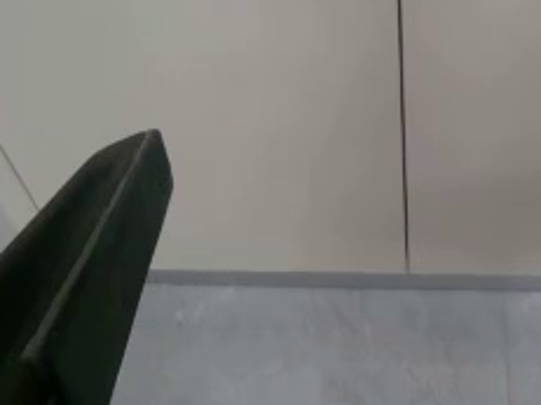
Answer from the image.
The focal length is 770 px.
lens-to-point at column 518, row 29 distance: 589mm.
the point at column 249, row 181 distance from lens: 774mm.
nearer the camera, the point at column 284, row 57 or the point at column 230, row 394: The point at column 284, row 57.
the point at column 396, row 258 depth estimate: 849mm.
